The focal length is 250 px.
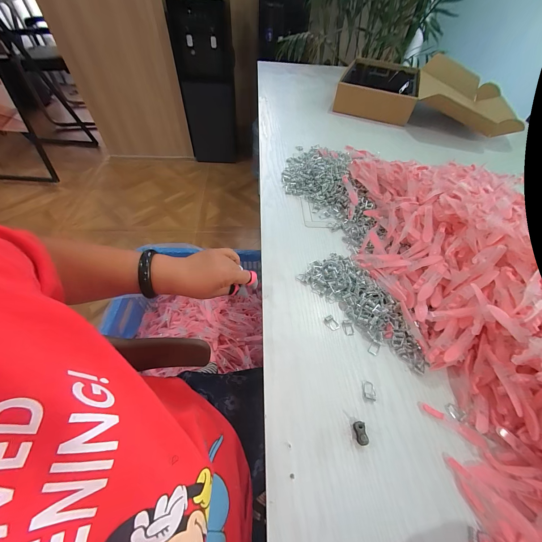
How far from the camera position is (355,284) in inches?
16.03

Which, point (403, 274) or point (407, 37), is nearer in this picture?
point (403, 274)

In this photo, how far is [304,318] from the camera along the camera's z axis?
0.386 metres

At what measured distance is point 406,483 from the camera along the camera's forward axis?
10.58 inches

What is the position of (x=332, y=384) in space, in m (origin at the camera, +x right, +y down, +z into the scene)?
(0.082, 0.151, 0.328)

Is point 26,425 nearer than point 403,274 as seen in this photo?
Yes

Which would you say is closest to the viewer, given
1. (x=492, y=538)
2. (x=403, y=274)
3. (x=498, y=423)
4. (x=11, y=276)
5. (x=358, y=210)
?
(x=11, y=276)

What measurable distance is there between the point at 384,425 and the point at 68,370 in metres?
0.335

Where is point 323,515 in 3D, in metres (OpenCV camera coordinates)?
(0.054, 0.250, 0.250)

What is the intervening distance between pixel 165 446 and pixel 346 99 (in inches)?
43.45

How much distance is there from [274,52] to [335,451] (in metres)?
2.319

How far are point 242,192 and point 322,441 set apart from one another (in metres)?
1.744

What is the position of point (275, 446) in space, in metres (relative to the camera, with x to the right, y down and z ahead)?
(0.005, 0.203, 0.283)

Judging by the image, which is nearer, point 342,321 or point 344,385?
point 344,385

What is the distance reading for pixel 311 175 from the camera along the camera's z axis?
1.956 feet

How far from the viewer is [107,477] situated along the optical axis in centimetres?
17.2

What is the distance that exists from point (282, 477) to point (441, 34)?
6.996 feet

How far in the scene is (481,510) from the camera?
0.252m

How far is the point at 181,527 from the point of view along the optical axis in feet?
0.632

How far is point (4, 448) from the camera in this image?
0.147 meters

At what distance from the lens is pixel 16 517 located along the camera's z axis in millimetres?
142

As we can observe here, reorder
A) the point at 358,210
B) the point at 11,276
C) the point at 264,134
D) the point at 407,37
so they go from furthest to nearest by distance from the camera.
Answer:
the point at 407,37, the point at 264,134, the point at 358,210, the point at 11,276

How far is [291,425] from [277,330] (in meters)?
0.123
